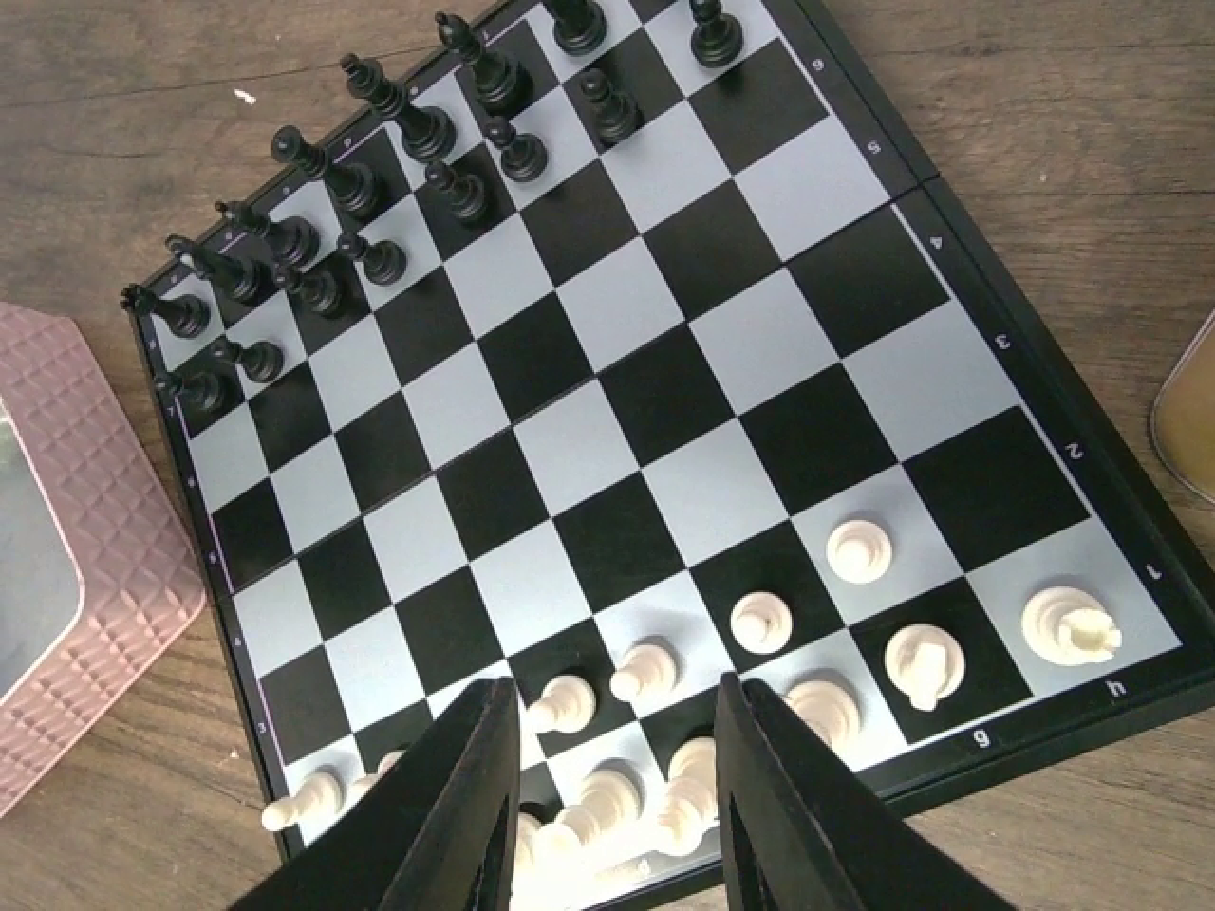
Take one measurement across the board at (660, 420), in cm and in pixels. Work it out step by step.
True span ≈ 28.4 cm
Endpoints: (199, 551), (1034, 315)
Apparent span = √((1034 − 199)² + (551 − 315)²) = 868 px
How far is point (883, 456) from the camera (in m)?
0.19
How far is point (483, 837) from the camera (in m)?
0.08
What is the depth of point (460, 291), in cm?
24.7
